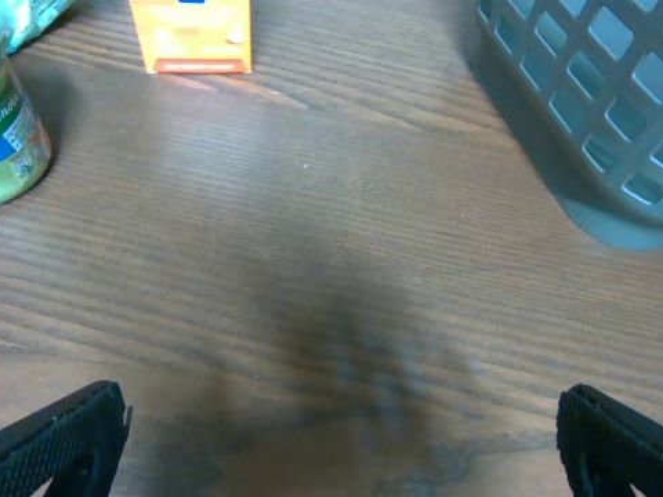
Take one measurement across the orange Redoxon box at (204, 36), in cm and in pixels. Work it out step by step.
Physical size ≈ 6.5 cm
Edge pixels: (138, 36), (249, 36)
Size in the image = 249 − 138 = 111 px
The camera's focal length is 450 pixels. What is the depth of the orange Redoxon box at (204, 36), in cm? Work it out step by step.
Distance = focal length × physical size ÷ size in the image = 450 × 6.5 ÷ 111 = 26.4 cm
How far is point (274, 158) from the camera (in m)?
0.264
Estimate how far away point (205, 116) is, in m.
0.274
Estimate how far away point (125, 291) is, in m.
0.205
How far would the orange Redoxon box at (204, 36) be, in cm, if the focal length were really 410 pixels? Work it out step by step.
Distance = focal length × physical size ÷ size in the image = 410 × 6.5 ÷ 111 = 24.0 cm
